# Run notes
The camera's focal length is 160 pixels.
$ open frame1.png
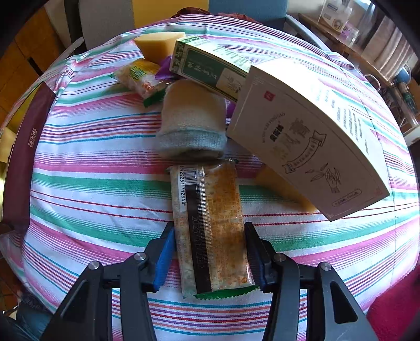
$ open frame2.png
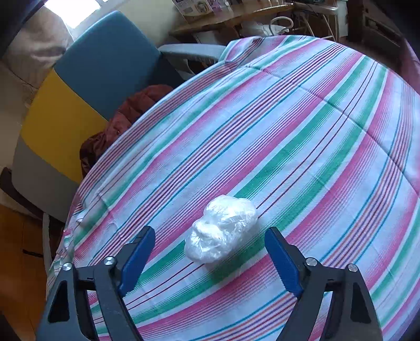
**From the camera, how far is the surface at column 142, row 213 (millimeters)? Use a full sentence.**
The distance from the camera to the surface at column 142, row 213 is 197 millimeters.

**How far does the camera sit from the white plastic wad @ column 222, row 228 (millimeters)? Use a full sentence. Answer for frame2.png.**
The white plastic wad @ column 222, row 228 appears at a camera distance of 117 millimeters.

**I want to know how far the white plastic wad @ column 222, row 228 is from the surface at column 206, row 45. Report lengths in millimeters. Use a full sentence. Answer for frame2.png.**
In the real scene, the white plastic wad @ column 222, row 228 and the surface at column 206, row 45 are separated by 494 millimeters, point to point.

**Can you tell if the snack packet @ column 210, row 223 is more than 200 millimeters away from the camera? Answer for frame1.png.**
No.

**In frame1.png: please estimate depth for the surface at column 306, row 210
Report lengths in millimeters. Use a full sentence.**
The camera sees the surface at column 306, row 210 at a depth of 127 millimeters.

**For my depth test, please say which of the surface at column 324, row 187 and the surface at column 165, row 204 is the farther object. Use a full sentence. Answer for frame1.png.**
Of the surface at column 324, row 187 and the surface at column 165, row 204, the more distant from the viewpoint is the surface at column 165, row 204.

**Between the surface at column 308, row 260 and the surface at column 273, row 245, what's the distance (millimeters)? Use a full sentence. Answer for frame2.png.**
Measured point to point, the surface at column 308, row 260 and the surface at column 273, row 245 are 31 millimeters apart.

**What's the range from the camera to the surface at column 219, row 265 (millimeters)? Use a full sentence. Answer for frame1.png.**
The surface at column 219, row 265 sits 99 millimeters from the camera.

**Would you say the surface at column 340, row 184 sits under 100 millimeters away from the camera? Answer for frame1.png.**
Yes.

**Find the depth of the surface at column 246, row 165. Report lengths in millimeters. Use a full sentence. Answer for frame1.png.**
By my estimate, the surface at column 246, row 165 is 139 millimeters from the camera.

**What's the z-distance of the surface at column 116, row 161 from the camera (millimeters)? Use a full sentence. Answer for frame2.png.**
Relative to the camera, the surface at column 116, row 161 sits at a depth of 244 millimeters.

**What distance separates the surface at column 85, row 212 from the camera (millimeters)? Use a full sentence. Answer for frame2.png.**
The z-distance from the camera to the surface at column 85, row 212 is 225 millimeters.

